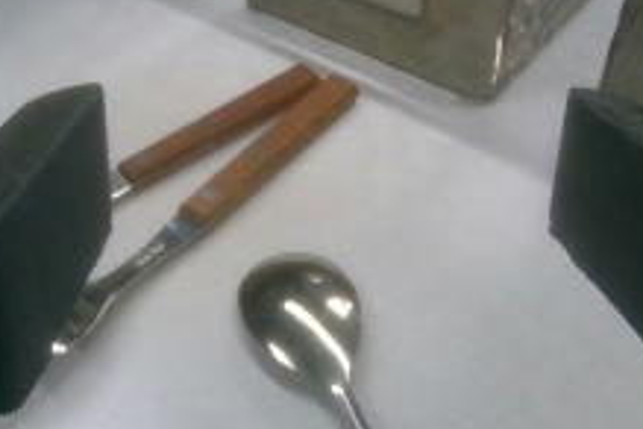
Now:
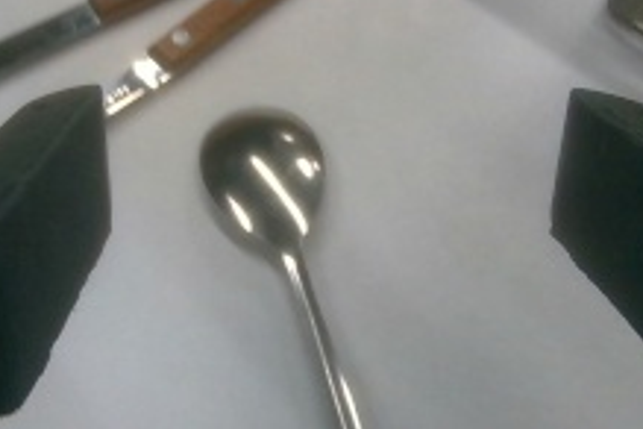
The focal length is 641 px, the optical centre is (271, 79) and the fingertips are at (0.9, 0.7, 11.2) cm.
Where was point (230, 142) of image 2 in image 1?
[264, 288]
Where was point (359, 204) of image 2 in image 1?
[396, 336]
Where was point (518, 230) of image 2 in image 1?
[550, 347]
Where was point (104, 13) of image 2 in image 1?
[134, 178]
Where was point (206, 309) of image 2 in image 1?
out of view
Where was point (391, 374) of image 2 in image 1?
out of view
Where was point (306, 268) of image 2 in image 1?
[356, 402]
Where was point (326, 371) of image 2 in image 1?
out of view
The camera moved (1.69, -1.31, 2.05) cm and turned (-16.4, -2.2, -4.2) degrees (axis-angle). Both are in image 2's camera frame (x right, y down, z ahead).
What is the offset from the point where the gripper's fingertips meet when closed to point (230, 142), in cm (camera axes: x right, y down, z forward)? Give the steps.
Same point in image 1: (264, 288)
Lens distortion: small
With the camera's turn undone = (264, 288) rotated by (16.4, 2.2, 4.2) degrees = (281, 98)
Shift in x = 281 - 230 = 51 px
Pixels from centre = 281 - 271 = 10 px
Depth = (focal length × move right - pixels from centre × move ahead) / shift = (641 × 1.69 - 10 × 2.05) / 51 = (1083.29 - 20.5) / 51 = 1062.79 / 51 = 20.8 cm
Right of the camera = (x - centre x) × depth / focal length = (230 - 271) × 20.8 / 641 = -1.3 cm
Down from the camera = (y - centre y) × depth / focal length = (142 - 79) × 20.8 / 641 = 2.0 cm
From the fingertips = (right, down, depth) - fingertips = (-1.3, 2.0, 20.8) - (0.9, 0.7, 11.2) = (-2.2, 1.3, 9.6) cm
Between the fingers? no
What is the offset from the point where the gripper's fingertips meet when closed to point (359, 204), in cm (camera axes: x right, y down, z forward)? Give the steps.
Same point in image 1: (396, 336)
Lens distortion: small
With the camera's turn undone = (396, 336) rotated by (16.4, 2.2, 4.2) degrees = (401, 150)
Shift in y = 150 - 204 = -54 px
Pixels from centre = 150 - 79 = 71 px
Depth = (focal length × move down - pixels from centre × move ahead) / shift = (641 × (-1.31) - 71 × 2.05) / (-54) = (-839.71 - 145.55) / (-54) = -985.26 / (-54) = 18.2 cm
Right of the camera = (x - centre x) × depth / focal length = (359 - 271) × 18.2 / 641 = 2.5 cm
Down from the camera = (y - centre y) × depth / focal length = (204 - 79) × 18.2 / 641 = 3.5 cm
From the fingertips = (right, down, depth) - fingertips = (2.5, 3.5, 18.2) - (0.9, 0.7, 11.2) = (1.6, 2.8, 7.0) cm
Between the fingers? no
